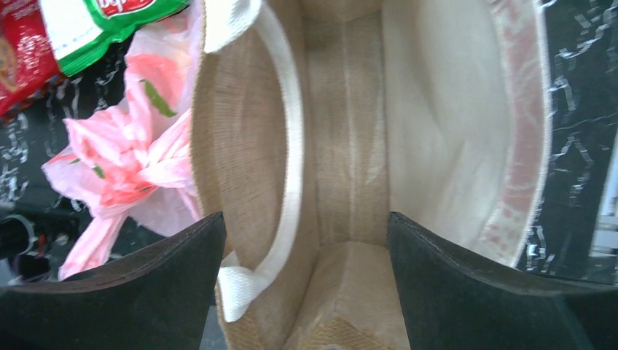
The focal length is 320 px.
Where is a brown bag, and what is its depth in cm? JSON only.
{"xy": [415, 138], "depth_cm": 34.6}
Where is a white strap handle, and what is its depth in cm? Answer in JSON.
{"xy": [232, 14], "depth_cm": 16.4}
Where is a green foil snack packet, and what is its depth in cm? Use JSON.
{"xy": [87, 23], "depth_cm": 34.6}
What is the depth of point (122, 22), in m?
0.34
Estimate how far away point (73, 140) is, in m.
0.27
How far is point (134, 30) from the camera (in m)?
0.35
